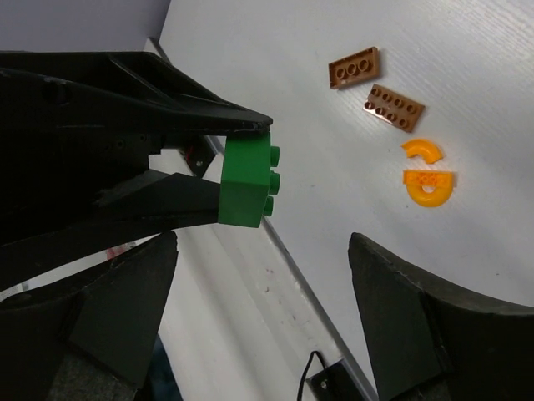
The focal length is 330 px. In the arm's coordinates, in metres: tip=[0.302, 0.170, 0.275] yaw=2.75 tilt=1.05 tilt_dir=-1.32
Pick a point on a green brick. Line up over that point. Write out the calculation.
Green brick: at (249, 181)
Where the gripper would land: (459, 197)
Gap right in the image ≈ 0.011 m (as if seen from straight overhead; perspective puts the point's pixel left of the landing spot)
Gap up in the image ≈ 0.027 m
Image right, in the arm's axes = (cos(yaw), sin(yaw)) = (cos(2.75), sin(2.75)) = (-0.924, 0.382)
Image up, in the arm's axes = (-sin(yaw), cos(yaw)) = (-0.382, -0.924)
Move = gap right * image right + gap up * image up = 0.011 * (-0.924, 0.382) + 0.027 * (-0.382, -0.924) = (-0.020, -0.021) m
Target = tip + move = (0.302, 0.170) + (-0.020, -0.021) = (0.282, 0.149) m
Distance to move = sqrt((-0.020)^2 + (-0.021)^2) = 0.029 m
Already lined up (within 0.02 m)? 0.029 >= 0.02, so no
